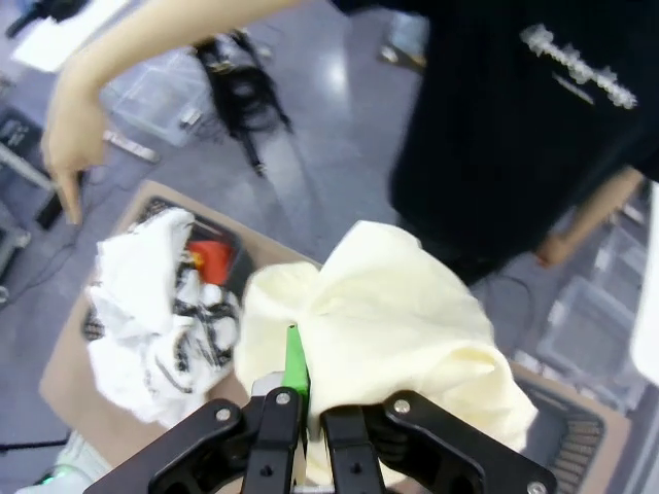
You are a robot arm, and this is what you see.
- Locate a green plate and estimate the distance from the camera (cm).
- No green plate visible.
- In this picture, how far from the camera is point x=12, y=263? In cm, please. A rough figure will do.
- 174 centimeters.
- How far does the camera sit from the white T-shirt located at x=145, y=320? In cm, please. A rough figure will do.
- 46 centimeters.
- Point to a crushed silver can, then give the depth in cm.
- Not in the image.
